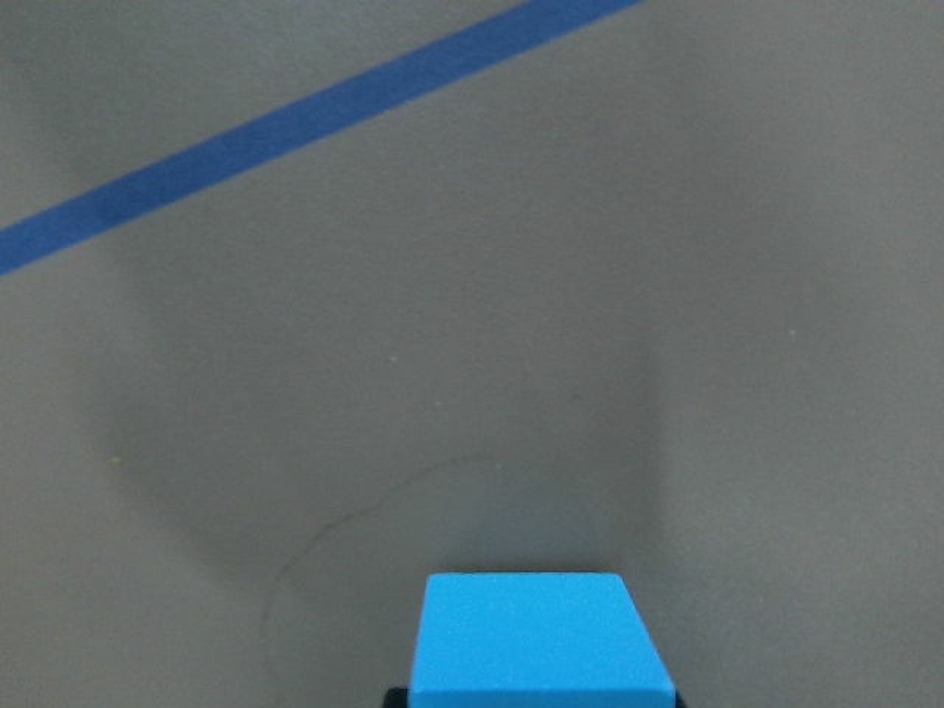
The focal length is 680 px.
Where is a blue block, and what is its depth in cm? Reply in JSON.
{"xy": [509, 640], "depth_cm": 13.5}
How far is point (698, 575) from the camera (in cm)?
17.9
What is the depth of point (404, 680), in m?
0.18
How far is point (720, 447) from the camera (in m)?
0.17
